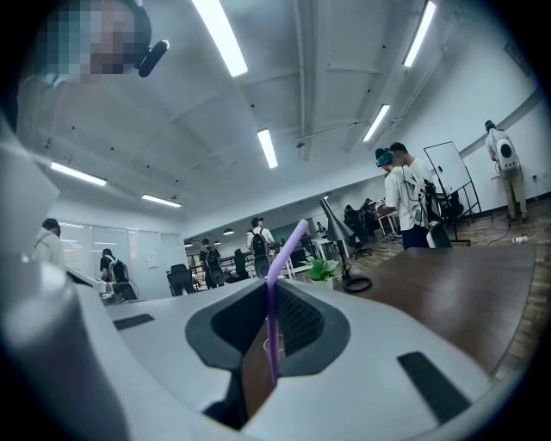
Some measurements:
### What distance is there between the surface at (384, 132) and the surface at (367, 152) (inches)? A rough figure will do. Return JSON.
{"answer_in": 36}

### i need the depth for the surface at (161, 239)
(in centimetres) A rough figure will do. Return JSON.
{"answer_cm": 340}

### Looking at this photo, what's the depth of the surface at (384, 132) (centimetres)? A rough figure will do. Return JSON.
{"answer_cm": 277}

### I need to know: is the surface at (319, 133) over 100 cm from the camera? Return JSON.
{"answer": true}

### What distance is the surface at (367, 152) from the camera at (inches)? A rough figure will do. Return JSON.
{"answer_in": 143}

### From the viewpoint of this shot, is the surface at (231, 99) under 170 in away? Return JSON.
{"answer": true}

